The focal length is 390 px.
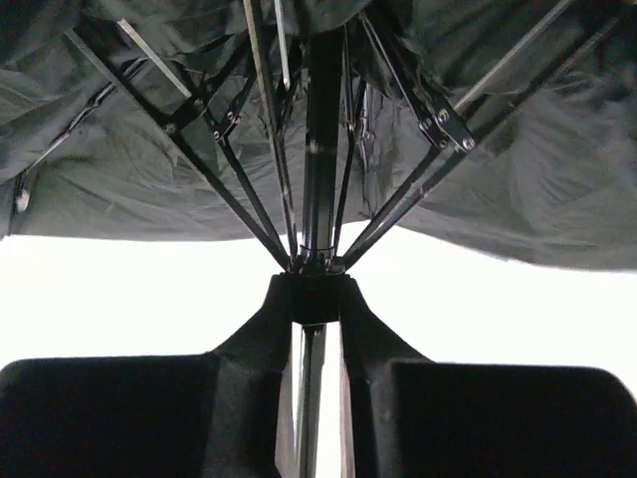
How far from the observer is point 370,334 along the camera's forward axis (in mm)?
90

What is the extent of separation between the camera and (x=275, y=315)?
0.104 metres

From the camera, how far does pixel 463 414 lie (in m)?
0.031

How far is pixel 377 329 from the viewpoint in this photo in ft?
0.310

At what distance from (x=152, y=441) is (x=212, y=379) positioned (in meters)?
0.011

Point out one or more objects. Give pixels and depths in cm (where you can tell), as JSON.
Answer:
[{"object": "canopy fabric", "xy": [517, 189]}, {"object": "ribs", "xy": [224, 164]}, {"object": "black runner", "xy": [318, 296], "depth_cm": 12.9}]

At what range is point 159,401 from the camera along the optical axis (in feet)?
0.108

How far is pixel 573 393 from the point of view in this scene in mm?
32

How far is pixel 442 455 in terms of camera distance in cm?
2.9

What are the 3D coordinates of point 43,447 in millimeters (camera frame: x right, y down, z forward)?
(-22, 16, 30)

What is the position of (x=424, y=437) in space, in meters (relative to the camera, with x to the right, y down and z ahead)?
(0.008, 0.016, 0.031)

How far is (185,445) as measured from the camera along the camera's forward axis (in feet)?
0.117
